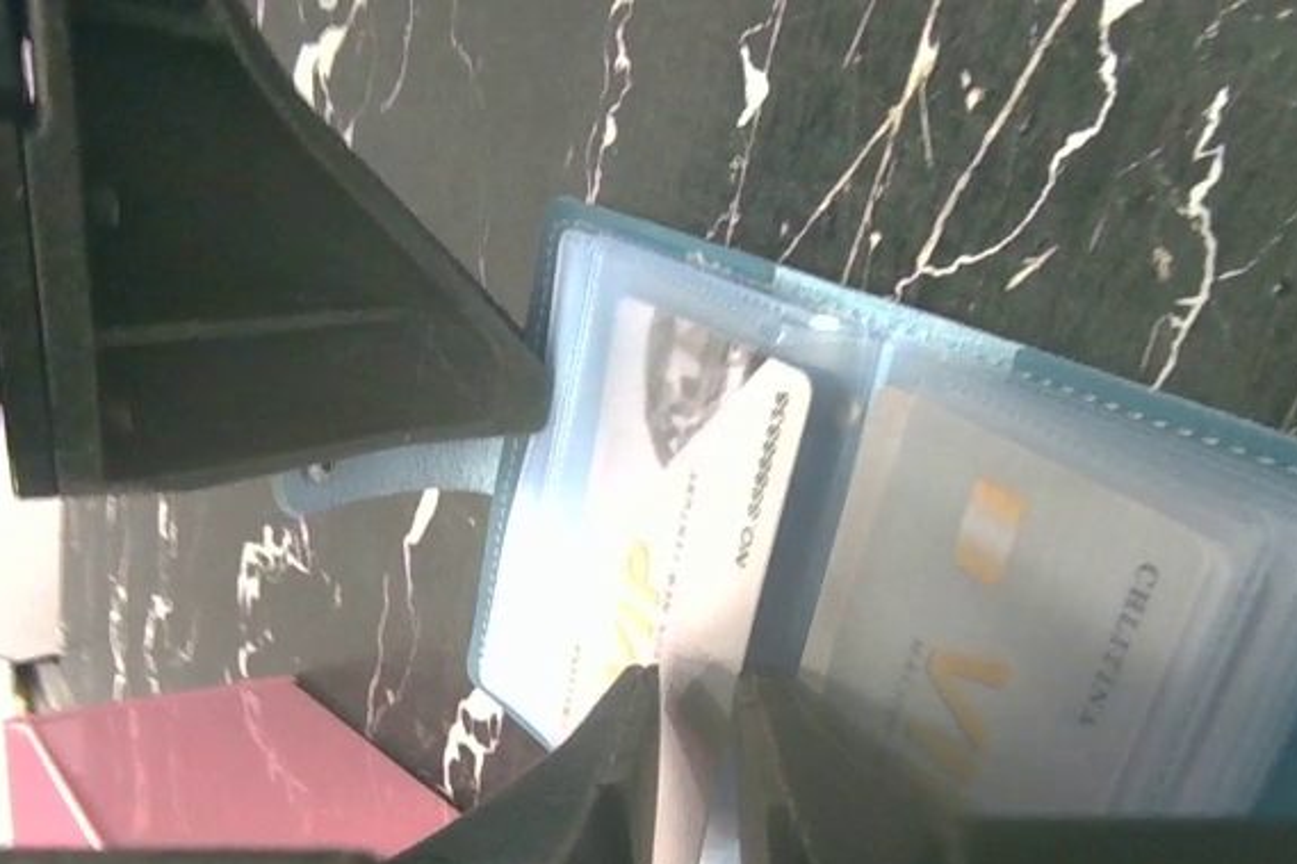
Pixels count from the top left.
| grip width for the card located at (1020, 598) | 45 mm |
